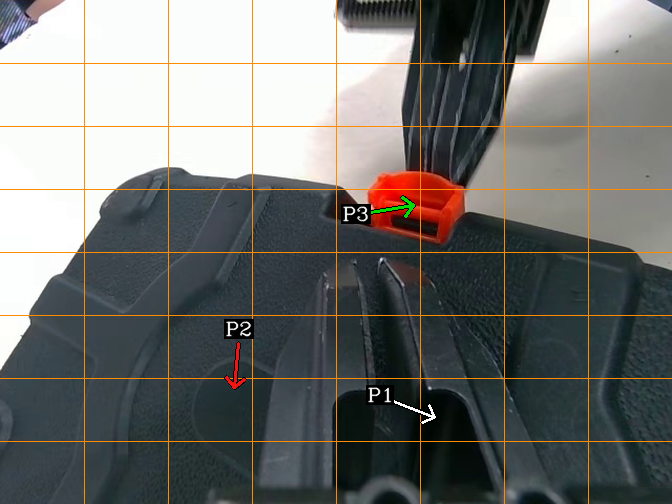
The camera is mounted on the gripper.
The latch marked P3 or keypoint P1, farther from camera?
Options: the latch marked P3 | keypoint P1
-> the latch marked P3
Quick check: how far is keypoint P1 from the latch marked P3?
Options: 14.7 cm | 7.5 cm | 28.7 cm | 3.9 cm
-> 7.5 cm
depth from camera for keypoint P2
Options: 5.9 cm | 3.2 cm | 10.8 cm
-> 10.8 cm
